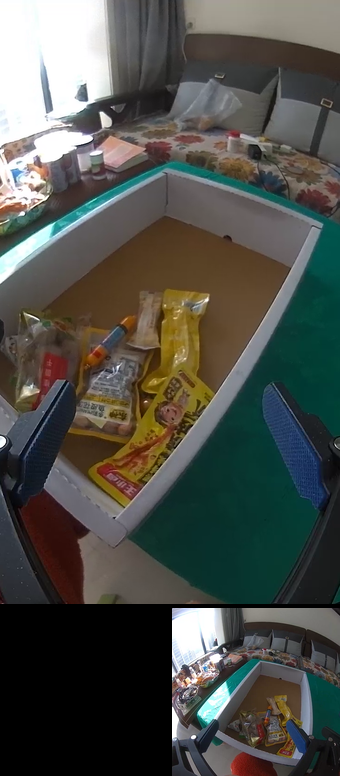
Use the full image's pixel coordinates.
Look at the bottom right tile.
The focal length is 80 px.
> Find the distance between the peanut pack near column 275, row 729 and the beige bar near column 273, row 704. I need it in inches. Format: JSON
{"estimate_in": 4.9}
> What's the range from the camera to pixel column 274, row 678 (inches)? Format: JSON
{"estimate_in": 20.6}
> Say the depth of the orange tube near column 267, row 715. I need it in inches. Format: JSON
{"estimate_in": 12.1}
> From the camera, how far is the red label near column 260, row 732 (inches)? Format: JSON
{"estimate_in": 9.0}
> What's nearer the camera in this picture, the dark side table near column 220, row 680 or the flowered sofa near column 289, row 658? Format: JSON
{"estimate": "dark side table"}
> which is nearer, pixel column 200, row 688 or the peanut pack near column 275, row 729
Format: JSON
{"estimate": "peanut pack near column 275, row 729"}
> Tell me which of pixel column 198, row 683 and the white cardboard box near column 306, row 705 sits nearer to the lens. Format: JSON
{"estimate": "white cardboard box near column 306, row 705"}
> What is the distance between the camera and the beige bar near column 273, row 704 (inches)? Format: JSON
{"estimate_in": 14.1}
